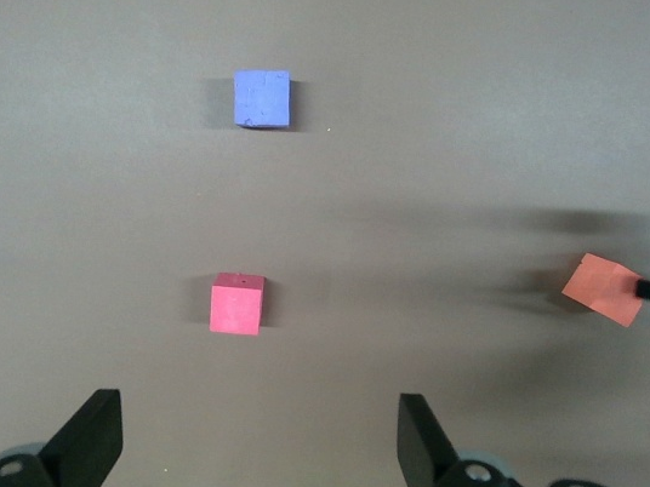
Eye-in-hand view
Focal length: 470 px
The sideways correction needed to align the end effector with the small matte purple-blue foam cube at 260,89 is 2.3cm left.
The sideways correction needed to align the end effector with the small matte red-pink foam cube at 235,292 is 5.6cm left.
The small matte purple-blue foam cube at 260,89 appears at a camera distance of 51.9cm.
